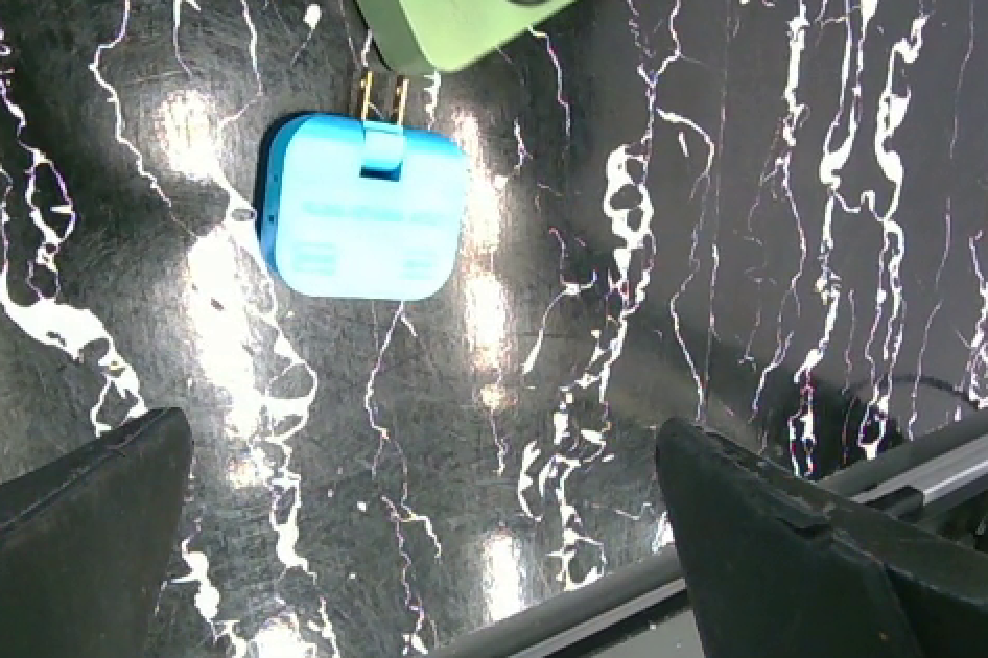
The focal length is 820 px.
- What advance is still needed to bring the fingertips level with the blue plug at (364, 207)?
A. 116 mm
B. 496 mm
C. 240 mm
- A
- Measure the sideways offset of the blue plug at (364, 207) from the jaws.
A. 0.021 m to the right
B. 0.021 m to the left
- B
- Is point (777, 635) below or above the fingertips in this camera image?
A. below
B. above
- A
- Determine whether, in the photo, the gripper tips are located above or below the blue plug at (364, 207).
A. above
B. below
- B
